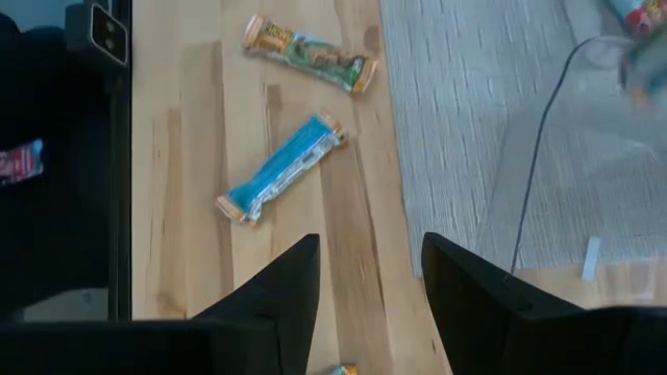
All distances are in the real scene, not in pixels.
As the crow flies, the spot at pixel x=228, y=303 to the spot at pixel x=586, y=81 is 39 centimeters.
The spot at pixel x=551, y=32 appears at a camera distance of 34 centimeters.
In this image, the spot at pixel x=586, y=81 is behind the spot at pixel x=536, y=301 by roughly 27 centimeters.
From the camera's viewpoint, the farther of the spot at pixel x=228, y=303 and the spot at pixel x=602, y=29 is the spot at pixel x=602, y=29.
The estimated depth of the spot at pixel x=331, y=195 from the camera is 32 centimeters.
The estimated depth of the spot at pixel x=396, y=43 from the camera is 34 centimeters.
